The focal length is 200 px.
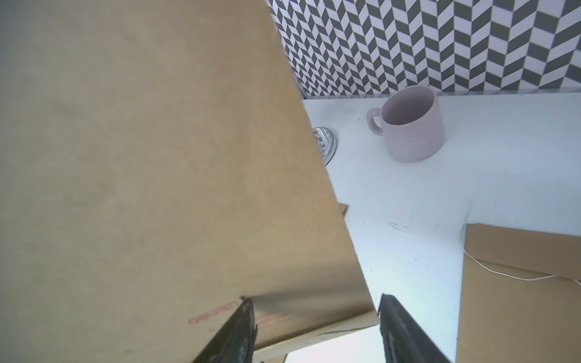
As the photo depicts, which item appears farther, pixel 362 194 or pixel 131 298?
pixel 362 194

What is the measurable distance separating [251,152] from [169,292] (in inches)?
2.93

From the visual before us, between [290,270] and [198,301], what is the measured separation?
0.045m

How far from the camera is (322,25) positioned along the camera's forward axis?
497mm

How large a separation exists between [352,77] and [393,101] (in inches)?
8.96

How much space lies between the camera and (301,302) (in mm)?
97

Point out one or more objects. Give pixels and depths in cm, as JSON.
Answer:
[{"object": "flat file bag", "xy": [518, 298], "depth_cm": 22.7}, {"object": "pink mug", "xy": [412, 125], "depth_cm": 32.7}]

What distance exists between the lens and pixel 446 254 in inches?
11.23

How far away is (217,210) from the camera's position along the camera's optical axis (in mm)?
65

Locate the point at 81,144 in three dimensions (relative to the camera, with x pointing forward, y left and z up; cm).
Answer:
(4.9, 5.4, 1.0)

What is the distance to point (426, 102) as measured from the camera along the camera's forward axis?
1.178ft

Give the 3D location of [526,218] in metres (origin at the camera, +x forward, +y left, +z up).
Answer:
(0.261, -0.290, -0.036)

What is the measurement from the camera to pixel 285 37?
614 mm

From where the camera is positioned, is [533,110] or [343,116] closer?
[533,110]

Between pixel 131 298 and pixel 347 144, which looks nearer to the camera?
pixel 131 298

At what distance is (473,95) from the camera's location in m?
0.394

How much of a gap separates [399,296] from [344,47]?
0.522m

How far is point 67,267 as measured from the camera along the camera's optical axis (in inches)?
2.80
